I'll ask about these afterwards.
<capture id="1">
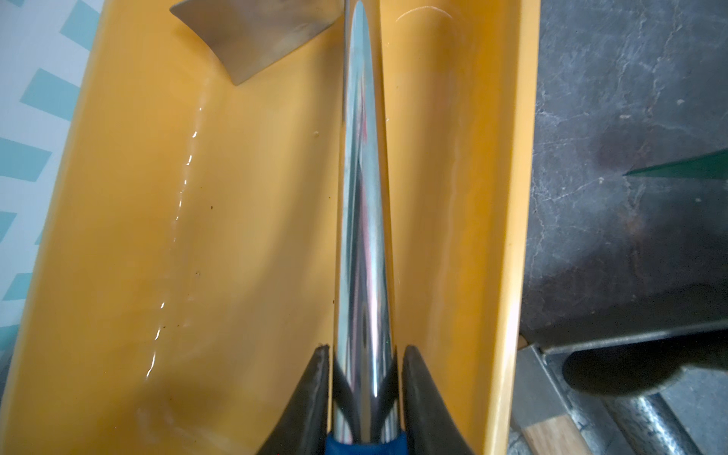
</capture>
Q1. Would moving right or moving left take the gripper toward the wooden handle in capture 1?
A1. right

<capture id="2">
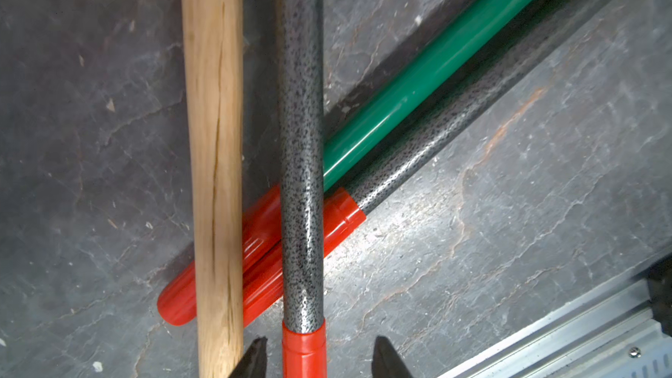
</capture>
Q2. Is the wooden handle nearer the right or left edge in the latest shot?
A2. left

